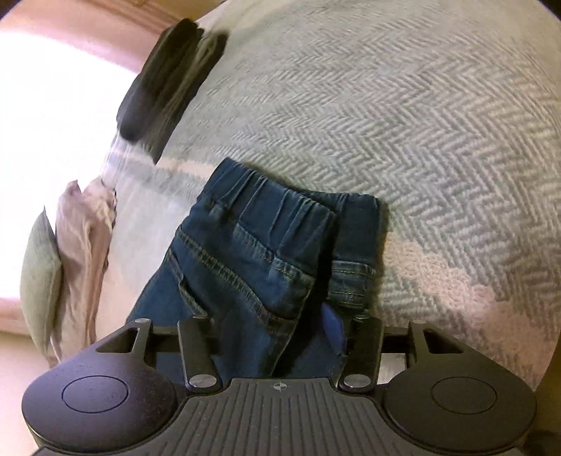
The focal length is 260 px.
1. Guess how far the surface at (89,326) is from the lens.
0.679 m
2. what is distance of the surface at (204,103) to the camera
0.402 m
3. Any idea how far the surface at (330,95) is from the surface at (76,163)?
1.821 m
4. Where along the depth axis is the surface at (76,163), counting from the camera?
1.312 m
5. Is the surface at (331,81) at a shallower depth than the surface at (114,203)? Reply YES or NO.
YES
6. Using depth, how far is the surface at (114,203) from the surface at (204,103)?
0.467 m
